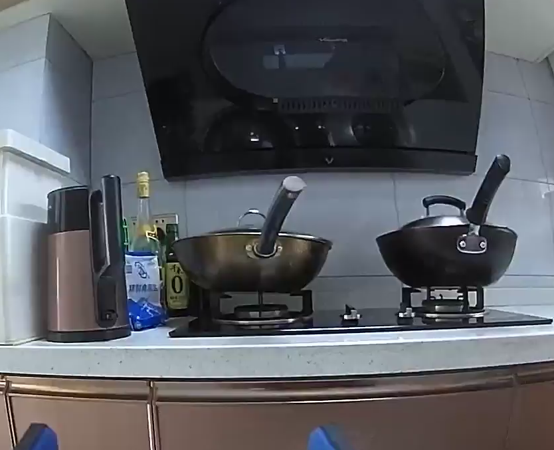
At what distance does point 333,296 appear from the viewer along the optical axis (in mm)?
1106

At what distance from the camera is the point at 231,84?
2.745 ft

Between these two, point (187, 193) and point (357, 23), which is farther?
point (187, 193)

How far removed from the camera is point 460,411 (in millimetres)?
521

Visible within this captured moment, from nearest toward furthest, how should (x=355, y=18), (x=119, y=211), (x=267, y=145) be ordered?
(x=119, y=211), (x=355, y=18), (x=267, y=145)

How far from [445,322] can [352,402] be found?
0.980 feet

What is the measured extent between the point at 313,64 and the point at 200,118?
12.98 inches

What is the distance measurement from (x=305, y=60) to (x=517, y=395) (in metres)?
0.74

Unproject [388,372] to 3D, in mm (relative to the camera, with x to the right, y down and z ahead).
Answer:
(159, 190, 518)

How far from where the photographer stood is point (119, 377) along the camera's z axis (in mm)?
512

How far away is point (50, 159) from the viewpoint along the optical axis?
2.294 feet

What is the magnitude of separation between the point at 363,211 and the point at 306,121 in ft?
0.96

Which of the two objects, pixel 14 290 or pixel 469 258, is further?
pixel 469 258

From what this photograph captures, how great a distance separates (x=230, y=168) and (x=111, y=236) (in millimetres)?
561

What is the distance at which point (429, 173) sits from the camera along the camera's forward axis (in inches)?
45.61

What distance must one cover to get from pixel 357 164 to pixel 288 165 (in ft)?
0.61

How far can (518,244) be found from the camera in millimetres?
1138

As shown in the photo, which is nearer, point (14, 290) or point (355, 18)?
point (14, 290)

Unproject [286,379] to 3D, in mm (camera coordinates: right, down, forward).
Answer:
(17, 204, 520)

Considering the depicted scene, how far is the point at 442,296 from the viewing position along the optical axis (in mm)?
858

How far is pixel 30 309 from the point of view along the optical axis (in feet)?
1.91

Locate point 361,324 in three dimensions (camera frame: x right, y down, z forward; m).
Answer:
(0.148, 0.163, 0.680)

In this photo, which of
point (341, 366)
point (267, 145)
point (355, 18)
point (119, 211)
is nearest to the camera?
point (341, 366)
